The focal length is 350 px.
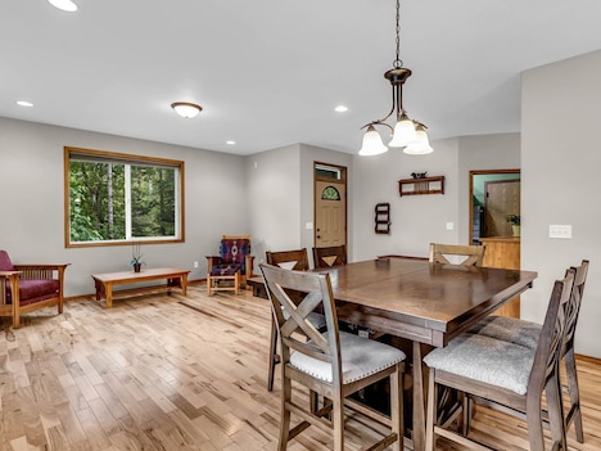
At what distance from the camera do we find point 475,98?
12.2 ft

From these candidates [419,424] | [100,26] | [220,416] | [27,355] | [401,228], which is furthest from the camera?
[401,228]

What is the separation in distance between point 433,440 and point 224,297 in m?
4.20

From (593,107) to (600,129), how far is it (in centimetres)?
18

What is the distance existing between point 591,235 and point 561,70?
1368 mm

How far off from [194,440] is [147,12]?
101 inches

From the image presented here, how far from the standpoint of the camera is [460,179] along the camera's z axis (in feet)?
17.9

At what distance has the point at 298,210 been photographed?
19.4 feet

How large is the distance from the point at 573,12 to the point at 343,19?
1462 millimetres

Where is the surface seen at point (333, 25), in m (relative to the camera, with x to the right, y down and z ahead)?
(0.23, -1.36, 2.40)

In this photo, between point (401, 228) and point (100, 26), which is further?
point (401, 228)

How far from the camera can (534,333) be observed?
170 centimetres

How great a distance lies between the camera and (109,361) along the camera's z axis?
9.84ft

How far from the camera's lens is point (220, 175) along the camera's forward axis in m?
6.73

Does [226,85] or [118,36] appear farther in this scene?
[226,85]

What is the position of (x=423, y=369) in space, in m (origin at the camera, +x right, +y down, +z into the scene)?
(0.59, 0.68, 1.63)

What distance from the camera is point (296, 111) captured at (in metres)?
4.29

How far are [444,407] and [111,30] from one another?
10.5 ft

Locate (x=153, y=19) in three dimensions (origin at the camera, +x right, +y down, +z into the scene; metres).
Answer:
(-0.97, -1.36, 2.41)

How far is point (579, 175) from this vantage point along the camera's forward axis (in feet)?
8.79

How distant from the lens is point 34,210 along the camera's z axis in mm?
4910

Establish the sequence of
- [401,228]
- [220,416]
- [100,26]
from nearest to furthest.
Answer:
[220,416]
[100,26]
[401,228]
